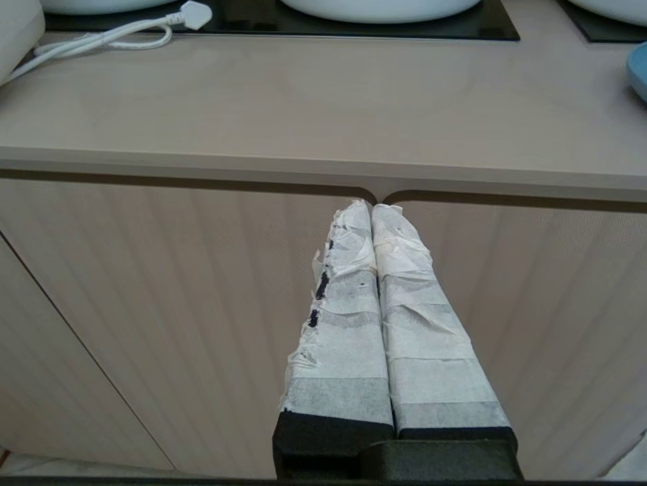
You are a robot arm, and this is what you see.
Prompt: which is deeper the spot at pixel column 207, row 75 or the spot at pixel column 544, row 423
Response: spot at pixel column 544, row 423

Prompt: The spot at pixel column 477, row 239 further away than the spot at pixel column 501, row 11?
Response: no

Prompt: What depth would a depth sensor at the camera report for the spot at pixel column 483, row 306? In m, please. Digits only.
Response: 0.490

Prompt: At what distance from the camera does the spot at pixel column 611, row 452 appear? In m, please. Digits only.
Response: 0.708

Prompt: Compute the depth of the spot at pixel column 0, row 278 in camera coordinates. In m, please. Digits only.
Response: 0.582

